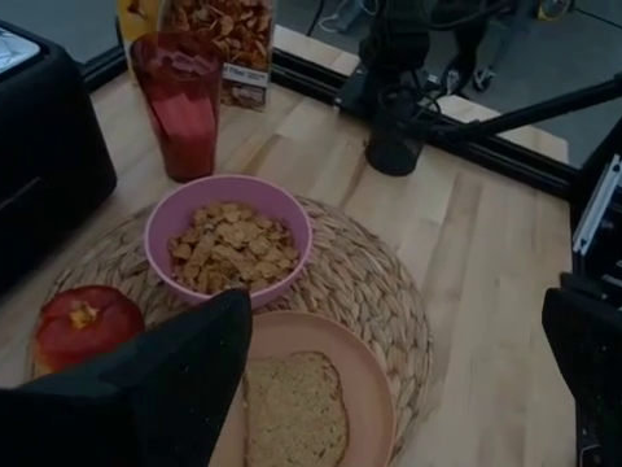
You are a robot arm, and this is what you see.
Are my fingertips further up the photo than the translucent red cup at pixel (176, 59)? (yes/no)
No.
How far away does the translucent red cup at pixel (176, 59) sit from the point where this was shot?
It's about 44.1 cm away.
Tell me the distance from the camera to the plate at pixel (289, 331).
Maybe 41.3 cm.
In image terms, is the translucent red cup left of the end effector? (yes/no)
Yes
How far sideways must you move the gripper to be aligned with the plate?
8.9 cm to the left.
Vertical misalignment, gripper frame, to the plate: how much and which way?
I'd say 17.3 cm down.
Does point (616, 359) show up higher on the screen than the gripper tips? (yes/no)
No.
